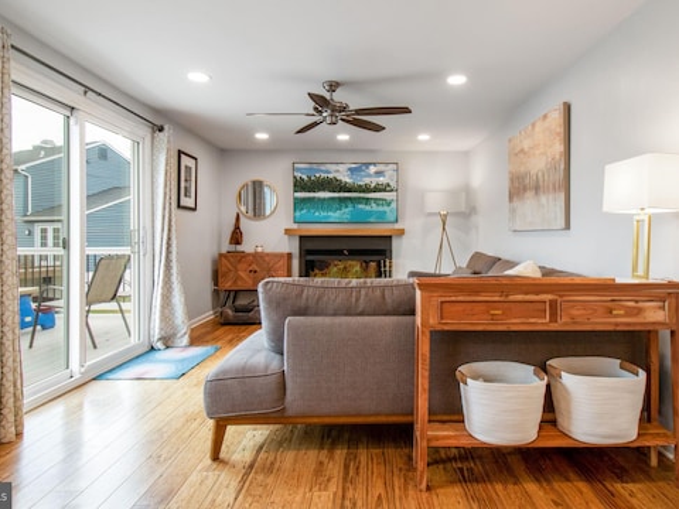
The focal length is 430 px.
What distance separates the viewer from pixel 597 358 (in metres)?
1.87

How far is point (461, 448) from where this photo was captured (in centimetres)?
208

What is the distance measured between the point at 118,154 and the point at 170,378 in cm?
199

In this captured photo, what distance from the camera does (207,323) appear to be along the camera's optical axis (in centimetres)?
543

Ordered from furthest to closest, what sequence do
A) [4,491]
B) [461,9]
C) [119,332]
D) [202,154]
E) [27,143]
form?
[202,154] → [119,332] → [27,143] → [461,9] → [4,491]

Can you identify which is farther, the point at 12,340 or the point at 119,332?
the point at 119,332

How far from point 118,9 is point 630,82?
2811mm

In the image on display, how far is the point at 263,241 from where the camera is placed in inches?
244

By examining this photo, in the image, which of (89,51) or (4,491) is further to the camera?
(89,51)

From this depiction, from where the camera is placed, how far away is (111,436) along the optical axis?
7.82 ft

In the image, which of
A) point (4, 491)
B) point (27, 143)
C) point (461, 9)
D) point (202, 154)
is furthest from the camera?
point (202, 154)

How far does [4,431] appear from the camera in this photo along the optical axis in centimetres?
235

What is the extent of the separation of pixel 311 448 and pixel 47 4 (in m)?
2.70

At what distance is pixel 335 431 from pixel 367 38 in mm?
2314

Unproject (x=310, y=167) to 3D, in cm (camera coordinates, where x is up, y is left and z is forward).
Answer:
(123, 38, 610)

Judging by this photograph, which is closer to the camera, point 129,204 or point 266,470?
point 266,470

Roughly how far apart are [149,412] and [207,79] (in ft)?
7.96

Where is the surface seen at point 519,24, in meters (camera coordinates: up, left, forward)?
(1.32, -1.04, 2.36)

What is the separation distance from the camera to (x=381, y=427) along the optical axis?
2.33 m

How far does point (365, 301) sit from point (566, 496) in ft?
3.78

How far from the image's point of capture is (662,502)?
5.08ft

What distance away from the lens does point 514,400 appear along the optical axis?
165 cm

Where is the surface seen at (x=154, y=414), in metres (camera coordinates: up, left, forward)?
(-0.95, 1.08, 2.65)
